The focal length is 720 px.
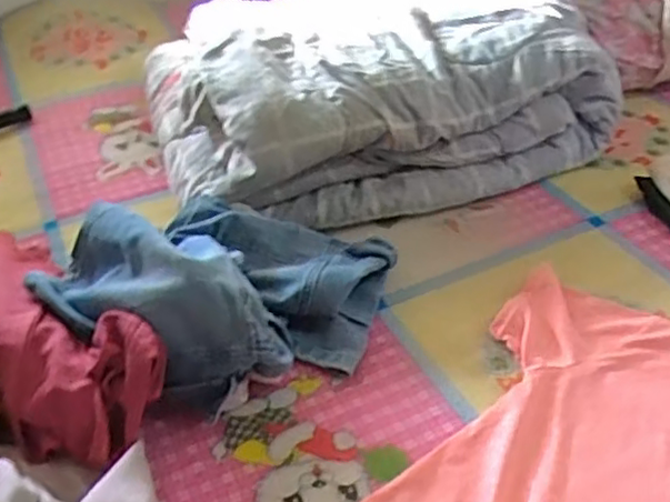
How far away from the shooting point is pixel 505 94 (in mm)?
940

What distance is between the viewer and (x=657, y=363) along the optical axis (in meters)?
0.710

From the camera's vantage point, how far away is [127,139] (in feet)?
3.662

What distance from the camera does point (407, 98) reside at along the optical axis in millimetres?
884

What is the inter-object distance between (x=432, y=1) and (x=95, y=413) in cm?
79.8

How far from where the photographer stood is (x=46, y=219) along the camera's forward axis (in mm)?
963

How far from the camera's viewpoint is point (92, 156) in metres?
1.076

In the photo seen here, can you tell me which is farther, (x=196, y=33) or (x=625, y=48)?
(x=196, y=33)

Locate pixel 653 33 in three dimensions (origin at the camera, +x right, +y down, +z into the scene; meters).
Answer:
(0.479, -0.326, 1.088)

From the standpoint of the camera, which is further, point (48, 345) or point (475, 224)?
point (475, 224)

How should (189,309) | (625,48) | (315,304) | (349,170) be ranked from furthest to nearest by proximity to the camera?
(625,48) → (349,170) → (315,304) → (189,309)

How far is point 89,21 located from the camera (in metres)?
1.390

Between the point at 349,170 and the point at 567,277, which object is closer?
the point at 567,277

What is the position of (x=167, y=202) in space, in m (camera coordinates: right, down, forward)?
(-0.217, -0.063, 0.926)

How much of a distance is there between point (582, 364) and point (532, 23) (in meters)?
0.476

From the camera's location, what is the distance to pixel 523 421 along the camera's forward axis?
2.114 feet

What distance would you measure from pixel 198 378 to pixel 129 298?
0.097m

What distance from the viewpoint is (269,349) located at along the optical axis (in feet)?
2.153

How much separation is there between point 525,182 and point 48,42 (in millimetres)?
915

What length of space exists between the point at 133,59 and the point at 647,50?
881 mm

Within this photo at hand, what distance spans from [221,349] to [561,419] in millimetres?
315

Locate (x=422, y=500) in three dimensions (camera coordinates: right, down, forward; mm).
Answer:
(73, 207, 597)

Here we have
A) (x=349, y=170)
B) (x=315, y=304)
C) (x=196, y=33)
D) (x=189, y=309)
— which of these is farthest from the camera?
(x=196, y=33)
